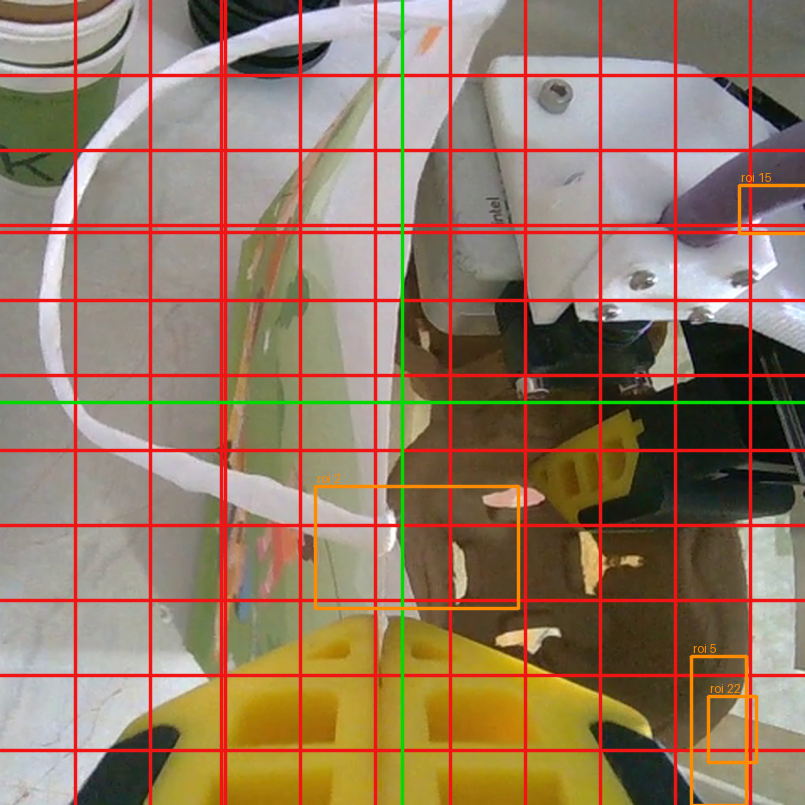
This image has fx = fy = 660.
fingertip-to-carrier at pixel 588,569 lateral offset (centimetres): right: 7.0
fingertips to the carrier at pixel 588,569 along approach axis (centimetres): 10.2
